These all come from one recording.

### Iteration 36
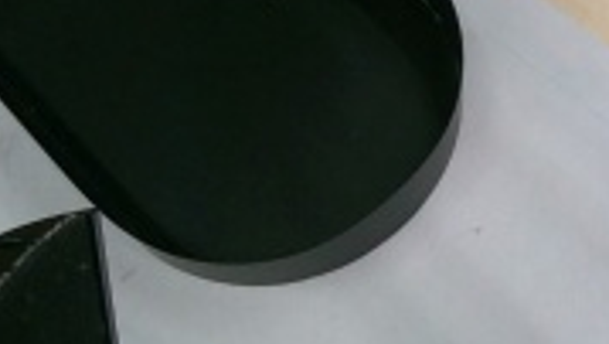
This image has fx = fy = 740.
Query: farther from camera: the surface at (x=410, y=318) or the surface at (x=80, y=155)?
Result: In this photo, of the surface at (x=410, y=318) and the surface at (x=80, y=155), the more distant one is the surface at (x=80, y=155).
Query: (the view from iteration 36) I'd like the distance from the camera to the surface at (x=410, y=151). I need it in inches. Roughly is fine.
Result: The camera is separated from the surface at (x=410, y=151) by 11 inches.

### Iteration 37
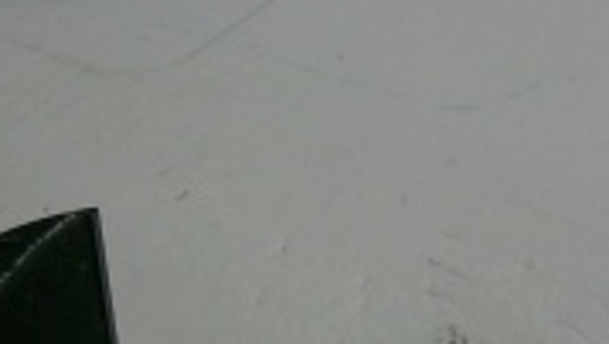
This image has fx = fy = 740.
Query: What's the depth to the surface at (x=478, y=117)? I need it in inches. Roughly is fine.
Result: Seen from the camera, the surface at (x=478, y=117) lies at a depth of 10 inches.
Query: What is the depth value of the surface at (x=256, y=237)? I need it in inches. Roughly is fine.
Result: The camera sees the surface at (x=256, y=237) at a depth of 9 inches.
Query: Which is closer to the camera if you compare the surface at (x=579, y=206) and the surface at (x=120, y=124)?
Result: Looking at the surface at (x=579, y=206) and the surface at (x=120, y=124), the camera sits closer to the surface at (x=579, y=206).
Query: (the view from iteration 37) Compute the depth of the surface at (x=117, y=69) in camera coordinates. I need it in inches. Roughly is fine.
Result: The estimated depth of the surface at (x=117, y=69) from the camera is 12 inches.
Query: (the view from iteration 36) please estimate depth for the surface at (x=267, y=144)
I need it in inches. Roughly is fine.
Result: The range from the camera to the surface at (x=267, y=144) is 12 inches.
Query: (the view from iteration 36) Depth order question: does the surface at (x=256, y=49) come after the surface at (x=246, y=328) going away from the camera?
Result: Yes.
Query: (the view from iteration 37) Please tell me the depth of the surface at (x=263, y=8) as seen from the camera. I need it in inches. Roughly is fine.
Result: In camera coordinates, the surface at (x=263, y=8) has a depth of 13 inches.
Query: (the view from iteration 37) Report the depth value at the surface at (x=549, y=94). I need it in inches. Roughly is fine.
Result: The distance from the camera to the surface at (x=549, y=94) is 10 inches.
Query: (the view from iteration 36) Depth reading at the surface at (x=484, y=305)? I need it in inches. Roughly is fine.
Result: Along the camera's viewing axis, the surface at (x=484, y=305) is 10 inches out.
